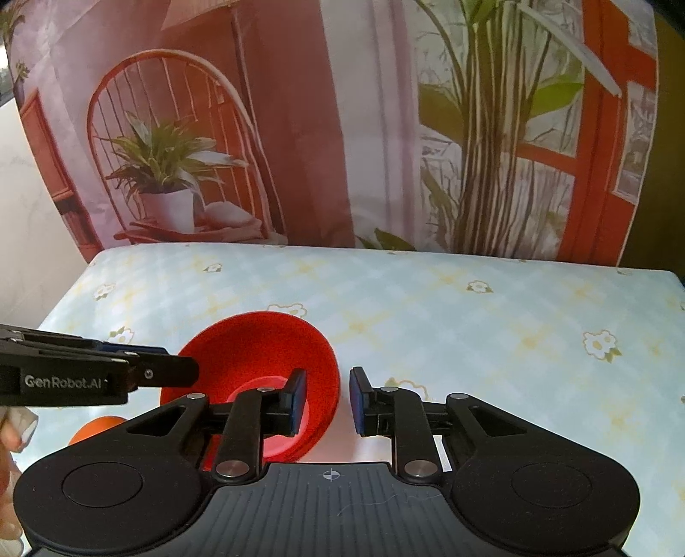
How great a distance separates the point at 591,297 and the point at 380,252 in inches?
10.19

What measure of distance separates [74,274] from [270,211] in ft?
2.918

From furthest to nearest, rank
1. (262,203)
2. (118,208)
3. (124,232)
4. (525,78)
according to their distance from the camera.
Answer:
(124,232) → (118,208) → (262,203) → (525,78)

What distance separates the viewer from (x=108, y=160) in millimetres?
471

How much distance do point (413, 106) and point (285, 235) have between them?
27.9cm

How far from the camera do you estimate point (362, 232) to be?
444mm

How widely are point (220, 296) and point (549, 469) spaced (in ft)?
1.133

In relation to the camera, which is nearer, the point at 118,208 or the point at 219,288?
the point at 219,288

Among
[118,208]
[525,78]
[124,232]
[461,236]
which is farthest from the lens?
[124,232]

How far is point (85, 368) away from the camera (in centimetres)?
9.3

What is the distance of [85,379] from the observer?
0.301 ft

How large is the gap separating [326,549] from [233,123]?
45.1 cm

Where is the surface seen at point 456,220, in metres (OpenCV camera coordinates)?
(0.163, -0.102, 0.379)

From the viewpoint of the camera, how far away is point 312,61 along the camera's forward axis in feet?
0.944

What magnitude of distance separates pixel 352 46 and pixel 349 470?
370mm

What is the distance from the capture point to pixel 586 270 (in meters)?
0.298

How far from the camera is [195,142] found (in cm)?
40.7

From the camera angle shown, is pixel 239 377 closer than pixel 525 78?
Yes

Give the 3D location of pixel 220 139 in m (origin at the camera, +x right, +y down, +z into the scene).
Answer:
(-0.155, -0.228, 0.394)

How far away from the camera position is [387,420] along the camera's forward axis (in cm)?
9.6

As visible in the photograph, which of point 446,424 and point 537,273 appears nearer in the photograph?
point 446,424

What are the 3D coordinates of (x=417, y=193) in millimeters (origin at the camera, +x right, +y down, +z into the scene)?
(109, -133, 372)

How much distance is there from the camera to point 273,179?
42.7 cm
